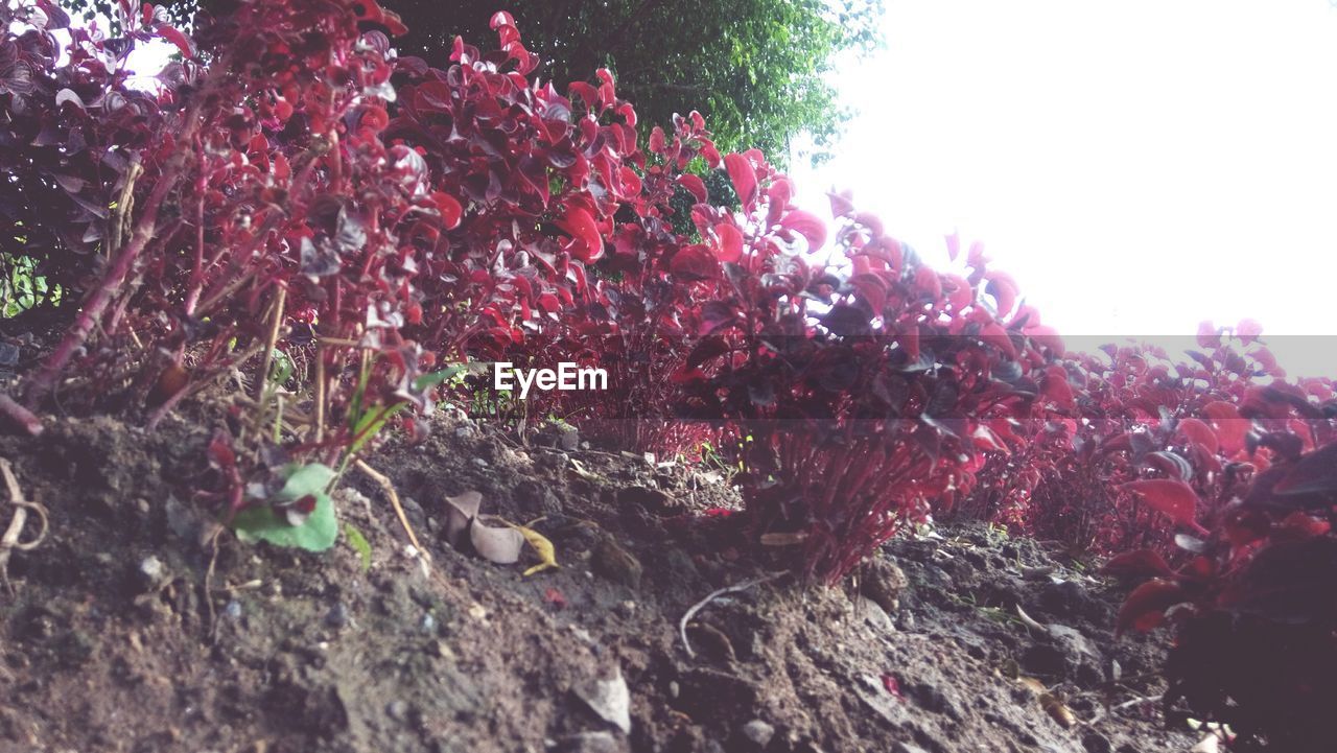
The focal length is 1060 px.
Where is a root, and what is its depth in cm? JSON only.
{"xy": [712, 598], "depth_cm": 66.1}
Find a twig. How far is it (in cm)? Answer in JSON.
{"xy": [210, 583], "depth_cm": 52.9}
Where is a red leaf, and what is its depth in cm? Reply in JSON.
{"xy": [1169, 499], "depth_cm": 57.6}
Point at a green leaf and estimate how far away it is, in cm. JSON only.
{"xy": [285, 530], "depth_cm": 52.9}
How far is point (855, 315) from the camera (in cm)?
63.5
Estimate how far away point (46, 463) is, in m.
0.57
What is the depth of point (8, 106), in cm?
76.7
